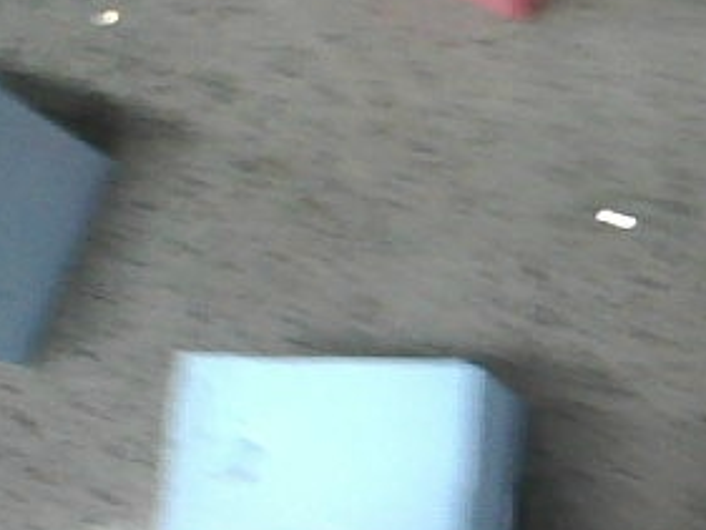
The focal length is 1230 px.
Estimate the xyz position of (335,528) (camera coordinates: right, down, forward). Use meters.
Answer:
(-0.003, 0.050, 0.233)

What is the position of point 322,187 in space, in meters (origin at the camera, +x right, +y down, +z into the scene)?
(-0.007, -0.020, 0.316)

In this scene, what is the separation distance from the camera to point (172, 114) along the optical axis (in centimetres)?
33.2

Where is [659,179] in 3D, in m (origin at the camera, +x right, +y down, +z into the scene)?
(0.074, -0.021, 0.294)

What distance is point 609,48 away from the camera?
12.01 inches

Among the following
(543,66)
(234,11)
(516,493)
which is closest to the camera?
(516,493)

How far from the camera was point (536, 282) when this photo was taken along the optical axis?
29.6 centimetres

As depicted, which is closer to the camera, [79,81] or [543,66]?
[543,66]

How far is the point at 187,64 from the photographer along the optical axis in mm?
334

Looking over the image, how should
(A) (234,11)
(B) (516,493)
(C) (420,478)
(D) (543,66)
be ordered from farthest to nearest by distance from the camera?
1. (A) (234,11)
2. (D) (543,66)
3. (B) (516,493)
4. (C) (420,478)

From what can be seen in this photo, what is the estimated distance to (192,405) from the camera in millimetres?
248

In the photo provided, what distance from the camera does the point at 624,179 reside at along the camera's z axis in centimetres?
29.7

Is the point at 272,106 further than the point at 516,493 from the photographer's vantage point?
Yes

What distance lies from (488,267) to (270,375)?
0.078 metres

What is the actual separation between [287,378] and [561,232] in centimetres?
8.9

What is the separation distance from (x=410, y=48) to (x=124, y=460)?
126 mm

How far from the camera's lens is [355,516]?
233mm

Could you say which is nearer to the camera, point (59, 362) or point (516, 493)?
point (516, 493)

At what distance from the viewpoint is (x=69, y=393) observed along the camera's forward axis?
0.322m

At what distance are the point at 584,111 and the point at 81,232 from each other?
0.133 meters

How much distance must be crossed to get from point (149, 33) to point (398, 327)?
0.106 metres

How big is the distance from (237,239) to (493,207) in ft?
0.217

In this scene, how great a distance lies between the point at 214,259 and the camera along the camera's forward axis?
319mm
